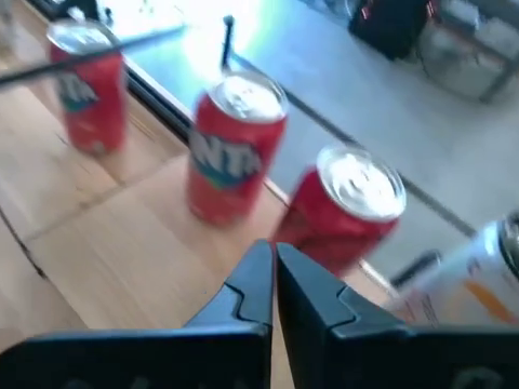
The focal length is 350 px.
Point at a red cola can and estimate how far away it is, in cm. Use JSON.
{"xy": [239, 125], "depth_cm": 22.2}
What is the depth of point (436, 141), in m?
2.118
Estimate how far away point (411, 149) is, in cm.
200.9
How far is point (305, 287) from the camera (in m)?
0.073
